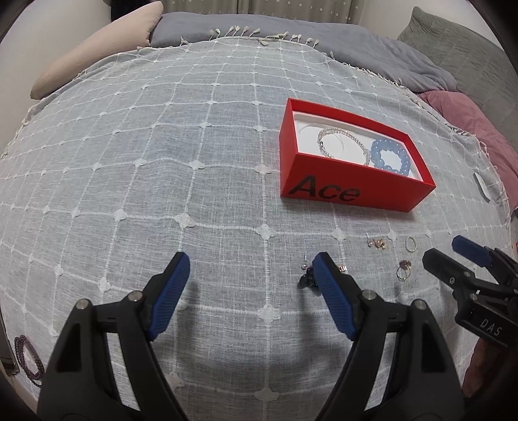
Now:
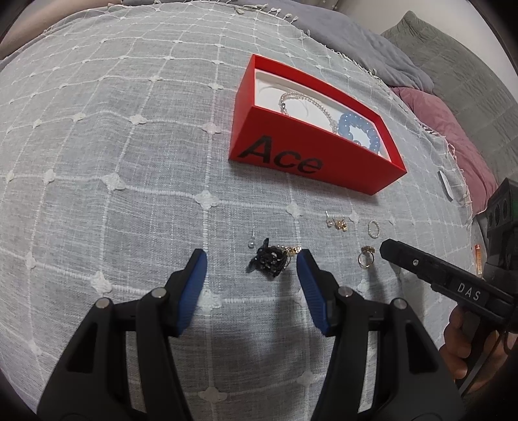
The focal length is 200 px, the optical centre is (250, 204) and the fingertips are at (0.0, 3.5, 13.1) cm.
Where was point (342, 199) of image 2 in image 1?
[380, 220]
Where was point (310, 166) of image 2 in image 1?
[350, 195]
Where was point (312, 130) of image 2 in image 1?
[349, 166]
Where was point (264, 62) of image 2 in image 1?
[300, 105]
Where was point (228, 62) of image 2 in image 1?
[266, 102]
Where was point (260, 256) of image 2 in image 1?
[308, 274]
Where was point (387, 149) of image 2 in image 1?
[417, 167]
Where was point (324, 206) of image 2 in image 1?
[364, 228]
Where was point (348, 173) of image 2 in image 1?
[383, 196]
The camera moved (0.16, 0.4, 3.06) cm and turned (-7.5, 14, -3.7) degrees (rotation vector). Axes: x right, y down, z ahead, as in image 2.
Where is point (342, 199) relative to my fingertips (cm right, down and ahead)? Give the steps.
Match in image 1: (380, 220)
Lens distortion: too large to triangulate
Depth by eye: about 18.6 cm
Right of the camera: about 9.3 cm
Down from the camera: about -0.4 cm
From the fingertips = (right, down, depth) - fingertips = (9.3, -0.4, 18.6) - (0.0, 3.5, 13.1) = (9.3, -3.9, 5.5) cm
If I closed now, would that point be between the fingertips? no
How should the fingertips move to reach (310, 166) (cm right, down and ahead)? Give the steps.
Match in image 1: (350, 195)
Lens distortion: too large to triangulate
Depth by eye: about 16.6 cm
Right of the camera: about 5.2 cm
Down from the camera: about -3.3 cm
From the fingertips = (right, down, depth) - fingertips = (5.2, -3.3, 16.6) - (0.0, 3.5, 13.1) = (5.2, -6.8, 3.5) cm
If I closed now, would that point be between the fingertips? no
